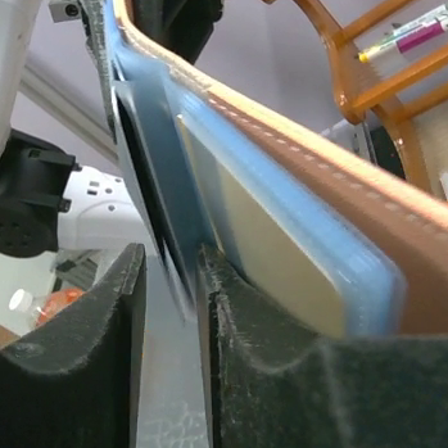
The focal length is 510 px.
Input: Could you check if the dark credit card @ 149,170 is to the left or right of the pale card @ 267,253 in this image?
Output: left
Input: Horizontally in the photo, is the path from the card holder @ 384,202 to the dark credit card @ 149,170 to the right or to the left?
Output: left
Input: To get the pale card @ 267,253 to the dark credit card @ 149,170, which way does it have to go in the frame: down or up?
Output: up
